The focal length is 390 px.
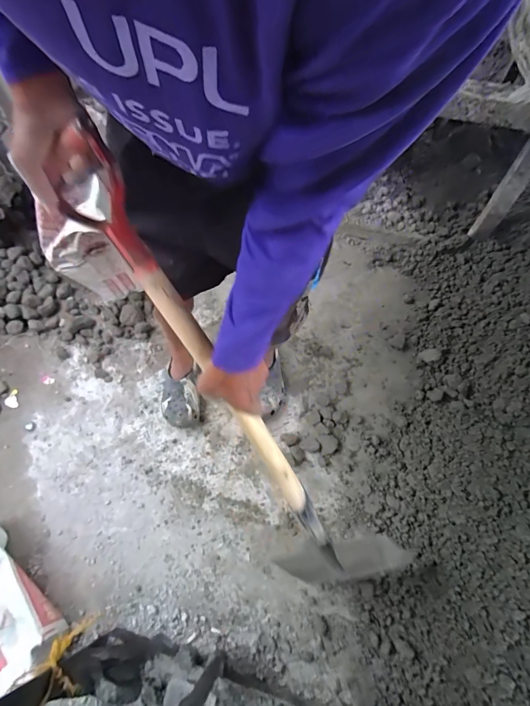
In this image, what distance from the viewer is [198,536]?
1.042m

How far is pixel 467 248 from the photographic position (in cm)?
129.4

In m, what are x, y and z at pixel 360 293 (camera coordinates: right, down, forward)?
(0.328, -0.203, 1.328)

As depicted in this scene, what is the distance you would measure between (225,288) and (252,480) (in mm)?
645

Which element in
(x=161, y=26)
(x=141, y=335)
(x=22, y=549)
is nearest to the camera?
(x=161, y=26)

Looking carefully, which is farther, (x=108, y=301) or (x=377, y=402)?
(x=108, y=301)

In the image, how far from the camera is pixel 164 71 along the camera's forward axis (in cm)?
20.2

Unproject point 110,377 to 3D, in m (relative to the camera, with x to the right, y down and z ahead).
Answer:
(-0.498, 0.077, 1.248)

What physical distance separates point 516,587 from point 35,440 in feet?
4.208

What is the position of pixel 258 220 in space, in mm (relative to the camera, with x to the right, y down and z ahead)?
(-6, -130, 381)

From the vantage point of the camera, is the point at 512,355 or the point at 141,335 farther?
the point at 141,335

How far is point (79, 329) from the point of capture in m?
1.307

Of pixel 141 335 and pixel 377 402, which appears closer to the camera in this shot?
pixel 377 402

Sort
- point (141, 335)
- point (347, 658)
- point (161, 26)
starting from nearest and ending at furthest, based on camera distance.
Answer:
point (161, 26), point (347, 658), point (141, 335)

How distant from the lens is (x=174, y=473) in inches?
43.61

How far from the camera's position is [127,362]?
1.263 m

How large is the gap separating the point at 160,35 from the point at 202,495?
3.472ft

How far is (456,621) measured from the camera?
85.5 centimetres

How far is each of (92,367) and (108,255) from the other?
0.365 m

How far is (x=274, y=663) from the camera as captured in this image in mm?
937

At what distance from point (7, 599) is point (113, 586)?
0.772ft

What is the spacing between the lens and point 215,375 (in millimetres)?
531

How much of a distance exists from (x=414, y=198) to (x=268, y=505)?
1190mm
